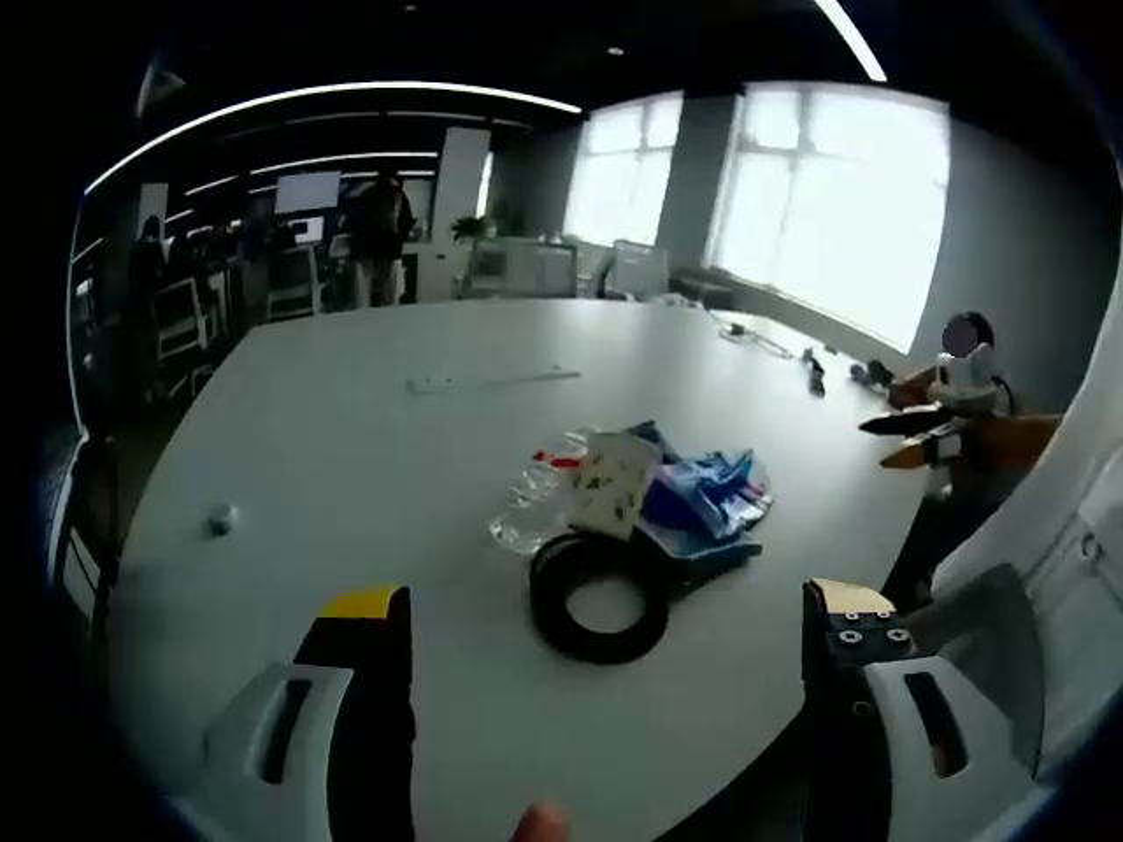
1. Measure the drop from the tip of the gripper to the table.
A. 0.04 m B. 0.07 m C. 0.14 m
C
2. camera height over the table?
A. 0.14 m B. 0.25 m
B
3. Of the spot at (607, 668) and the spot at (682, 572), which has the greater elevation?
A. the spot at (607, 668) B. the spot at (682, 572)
B
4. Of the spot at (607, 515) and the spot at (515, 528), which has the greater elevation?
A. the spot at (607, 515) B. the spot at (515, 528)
A
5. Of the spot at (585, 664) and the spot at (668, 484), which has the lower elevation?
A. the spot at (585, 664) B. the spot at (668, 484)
A
